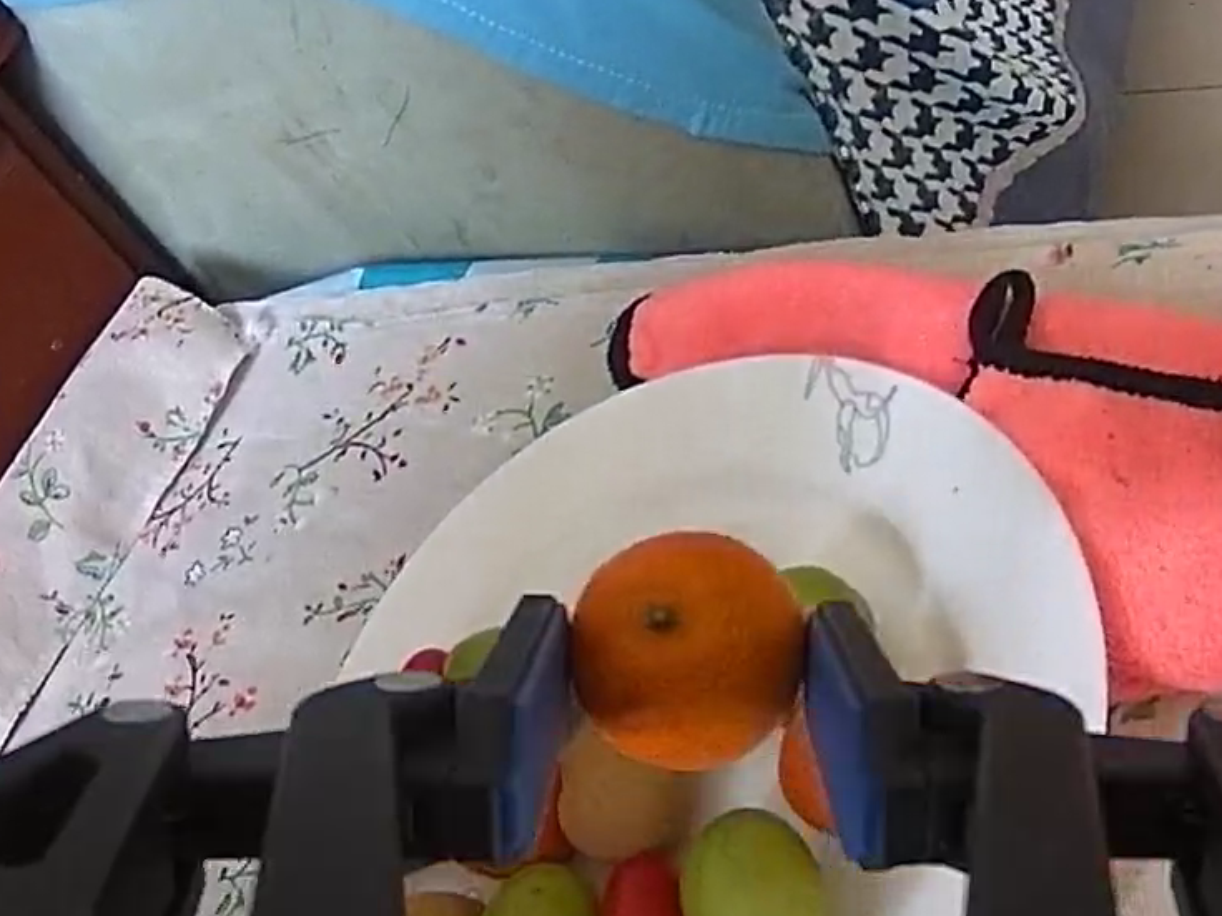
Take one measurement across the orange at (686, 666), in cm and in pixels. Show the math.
Physical size ~ 2.8 cm
Edge pixels: (686, 531), (686, 770)
Size in pixels = 770 - 531 = 239 px
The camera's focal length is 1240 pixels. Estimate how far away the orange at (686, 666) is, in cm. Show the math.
Depth = focal length * physical size / size in pixels = 1240 * 2.8 / 239 = 14.5 cm
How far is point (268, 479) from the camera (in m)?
0.437
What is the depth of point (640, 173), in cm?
40.3
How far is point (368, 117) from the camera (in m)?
0.432
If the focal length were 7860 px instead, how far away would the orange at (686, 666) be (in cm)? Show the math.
Depth = focal length * physical size / size in pixels = 7860 * 2.8 / 239 = 92.1 cm
